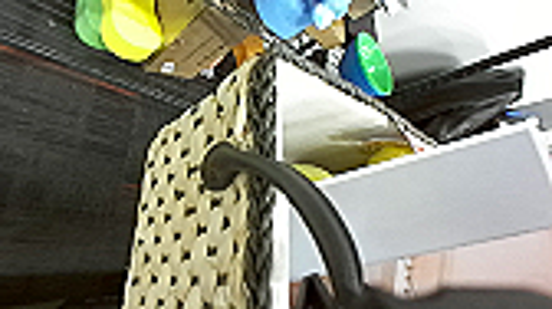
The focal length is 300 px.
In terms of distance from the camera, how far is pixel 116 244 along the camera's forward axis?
29.20 inches

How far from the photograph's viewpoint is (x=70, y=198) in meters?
0.689

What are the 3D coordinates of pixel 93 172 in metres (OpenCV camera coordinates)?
(-0.448, 0.025, 0.735)

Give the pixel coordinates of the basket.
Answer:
(198, 212)

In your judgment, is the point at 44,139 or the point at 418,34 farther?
the point at 418,34

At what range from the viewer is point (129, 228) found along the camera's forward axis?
0.775 meters

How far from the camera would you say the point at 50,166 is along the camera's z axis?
26.53 inches

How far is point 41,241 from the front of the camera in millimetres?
635

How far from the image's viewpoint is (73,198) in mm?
694

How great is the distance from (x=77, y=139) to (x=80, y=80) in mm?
159

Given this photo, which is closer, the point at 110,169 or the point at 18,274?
the point at 18,274

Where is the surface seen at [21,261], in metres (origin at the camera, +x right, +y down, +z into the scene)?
(-0.520, 0.205, 0.606)

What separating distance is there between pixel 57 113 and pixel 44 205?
0.725 ft

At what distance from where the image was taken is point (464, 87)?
1.022m

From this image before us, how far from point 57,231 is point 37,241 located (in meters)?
0.039

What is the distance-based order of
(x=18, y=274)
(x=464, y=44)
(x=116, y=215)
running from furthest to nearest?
(x=464, y=44) > (x=116, y=215) > (x=18, y=274)

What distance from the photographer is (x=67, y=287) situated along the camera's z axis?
651 millimetres

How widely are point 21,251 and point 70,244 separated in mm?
87
